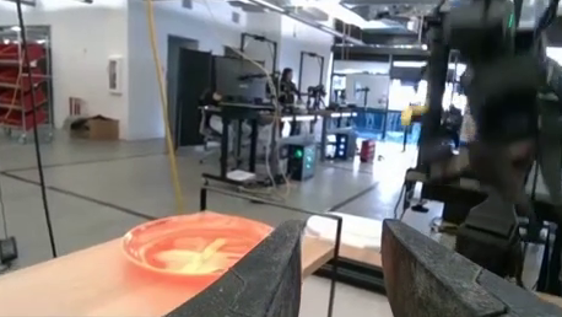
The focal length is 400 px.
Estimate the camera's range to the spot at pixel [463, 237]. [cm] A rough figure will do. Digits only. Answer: 59
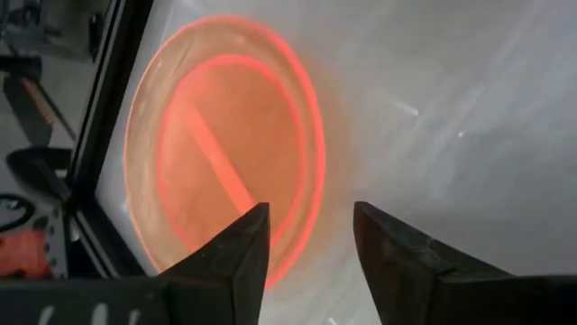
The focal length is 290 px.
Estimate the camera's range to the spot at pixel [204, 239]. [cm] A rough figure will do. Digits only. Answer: 19
